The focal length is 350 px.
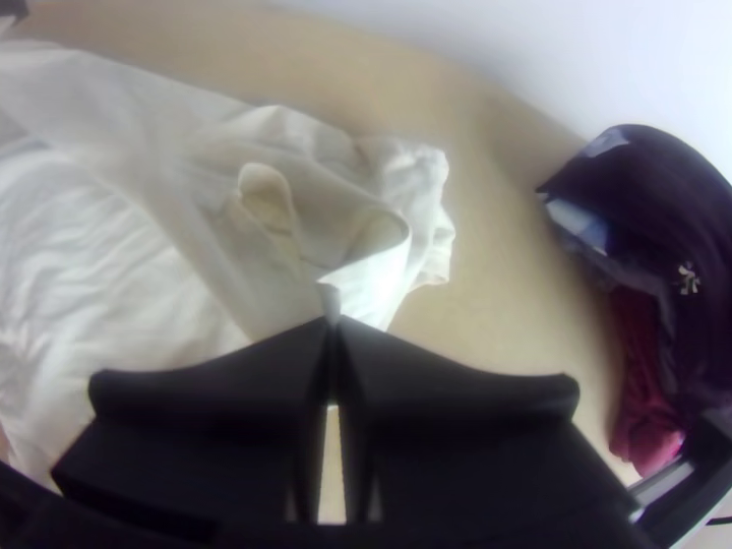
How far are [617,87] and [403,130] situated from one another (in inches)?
14.50

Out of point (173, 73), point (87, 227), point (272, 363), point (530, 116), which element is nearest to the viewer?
point (272, 363)

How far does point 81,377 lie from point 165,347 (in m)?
0.07

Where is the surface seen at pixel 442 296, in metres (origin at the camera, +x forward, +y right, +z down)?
(0.231, 0.051, 0.015)

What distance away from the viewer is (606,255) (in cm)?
21.4

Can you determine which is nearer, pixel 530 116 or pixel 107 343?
pixel 107 343

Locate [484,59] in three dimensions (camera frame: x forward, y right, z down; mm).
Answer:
(421, 182, -308)

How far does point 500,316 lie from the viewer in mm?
233

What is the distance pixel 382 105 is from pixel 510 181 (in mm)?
135

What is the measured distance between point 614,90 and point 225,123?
51.1 centimetres

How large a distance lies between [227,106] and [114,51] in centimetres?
22.6

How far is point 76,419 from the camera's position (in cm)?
15.0

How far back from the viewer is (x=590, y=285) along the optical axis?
0.26 m

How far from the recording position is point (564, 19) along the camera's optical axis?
1.017ft

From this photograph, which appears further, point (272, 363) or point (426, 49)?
point (426, 49)

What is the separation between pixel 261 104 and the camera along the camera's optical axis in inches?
10.56

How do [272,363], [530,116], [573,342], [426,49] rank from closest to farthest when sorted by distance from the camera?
[272,363] < [573,342] < [530,116] < [426,49]

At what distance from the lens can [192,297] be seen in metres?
0.20

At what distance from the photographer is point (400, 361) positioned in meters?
0.07

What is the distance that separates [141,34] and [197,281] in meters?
0.36

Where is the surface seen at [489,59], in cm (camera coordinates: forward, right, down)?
(41.7, 18.9, -30.6)

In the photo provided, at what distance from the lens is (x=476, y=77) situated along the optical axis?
0.34m

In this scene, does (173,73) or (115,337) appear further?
(173,73)
